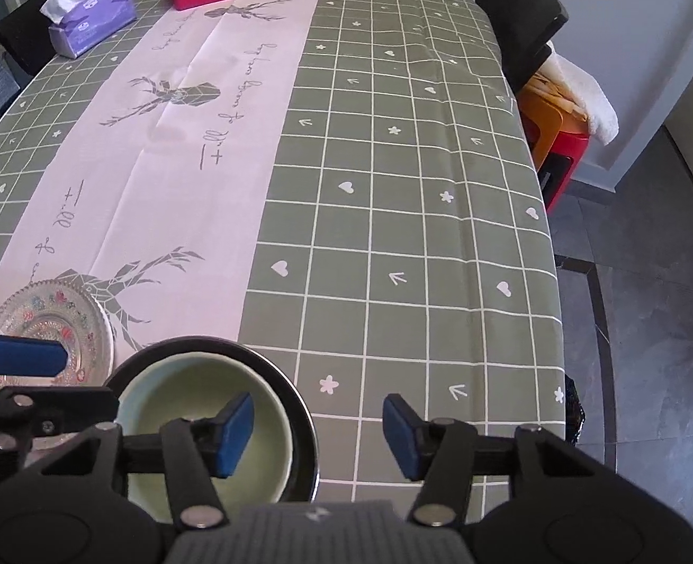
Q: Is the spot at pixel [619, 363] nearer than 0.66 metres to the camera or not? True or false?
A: false
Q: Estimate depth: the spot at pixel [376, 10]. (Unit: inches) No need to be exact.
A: Its depth is about 24 inches.
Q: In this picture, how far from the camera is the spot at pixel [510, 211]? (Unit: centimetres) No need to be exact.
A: Depth: 39 centimetres.
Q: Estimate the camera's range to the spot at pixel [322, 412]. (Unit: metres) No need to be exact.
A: 0.28 metres from the camera.
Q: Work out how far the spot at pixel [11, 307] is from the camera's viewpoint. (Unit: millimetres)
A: I'd estimate 269 millimetres.
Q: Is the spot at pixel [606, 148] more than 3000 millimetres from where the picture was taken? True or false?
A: false
